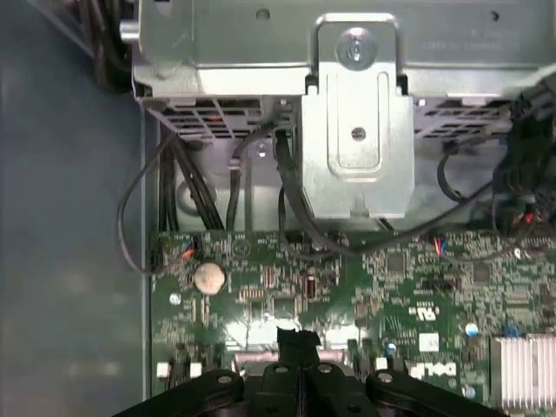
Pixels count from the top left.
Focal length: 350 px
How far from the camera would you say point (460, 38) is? Roughly 0.149 m from the viewpoint.
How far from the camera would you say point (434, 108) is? Roughly 0.168 m from the viewpoint.
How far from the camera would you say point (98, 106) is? Roughly 0.168 m from the viewpoint.
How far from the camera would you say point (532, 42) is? Roughly 0.149 m from the viewpoint.
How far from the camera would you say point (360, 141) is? Roughly 0.148 m from the viewpoint.
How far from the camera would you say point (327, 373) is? Roughly 0.107 m from the viewpoint.
